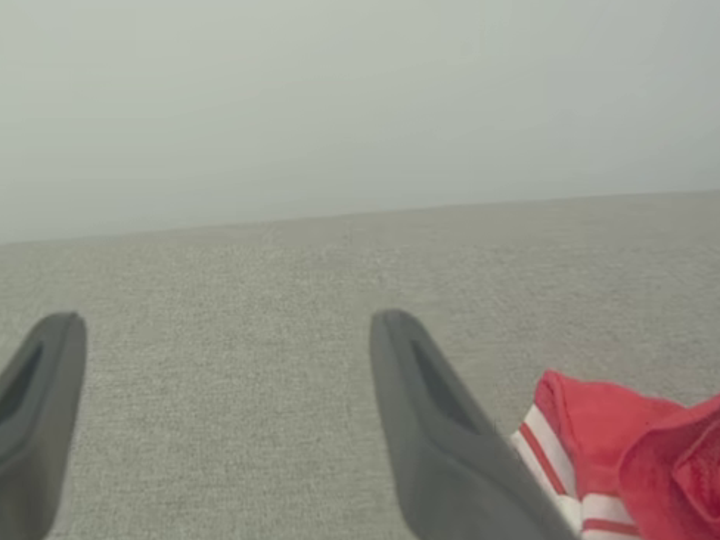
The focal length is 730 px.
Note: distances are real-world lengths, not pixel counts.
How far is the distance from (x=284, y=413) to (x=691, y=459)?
153 mm

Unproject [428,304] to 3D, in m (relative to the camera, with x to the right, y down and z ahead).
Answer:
(0.036, 0.018, 0.387)

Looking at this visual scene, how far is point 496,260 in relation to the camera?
1.416ft

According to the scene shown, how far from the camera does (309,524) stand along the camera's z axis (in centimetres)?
25.9

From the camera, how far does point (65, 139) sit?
0.630m

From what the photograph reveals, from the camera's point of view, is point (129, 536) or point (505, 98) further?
point (505, 98)

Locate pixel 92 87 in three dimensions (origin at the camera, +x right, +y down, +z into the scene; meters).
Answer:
(-0.233, -0.161, 0.613)

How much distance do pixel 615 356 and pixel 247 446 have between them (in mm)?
171

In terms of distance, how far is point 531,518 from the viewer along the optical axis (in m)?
0.072

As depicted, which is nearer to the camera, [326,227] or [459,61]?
[326,227]

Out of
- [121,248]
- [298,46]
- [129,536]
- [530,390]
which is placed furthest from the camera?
[298,46]

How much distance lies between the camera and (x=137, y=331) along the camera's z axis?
1.209 ft

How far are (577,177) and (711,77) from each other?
0.140m

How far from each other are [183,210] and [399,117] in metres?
0.215

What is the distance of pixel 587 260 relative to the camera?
42.8cm

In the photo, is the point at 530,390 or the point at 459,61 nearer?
the point at 530,390

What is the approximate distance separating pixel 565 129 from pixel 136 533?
55.8cm

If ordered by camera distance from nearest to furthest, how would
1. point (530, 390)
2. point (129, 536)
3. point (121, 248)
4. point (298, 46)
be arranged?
point (129, 536), point (530, 390), point (121, 248), point (298, 46)

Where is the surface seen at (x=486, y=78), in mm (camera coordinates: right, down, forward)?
(110, -168, 658)

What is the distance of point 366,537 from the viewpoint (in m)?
0.254

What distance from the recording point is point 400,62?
25.23 inches

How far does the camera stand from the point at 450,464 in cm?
7.9

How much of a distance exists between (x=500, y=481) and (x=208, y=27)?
0.591 metres
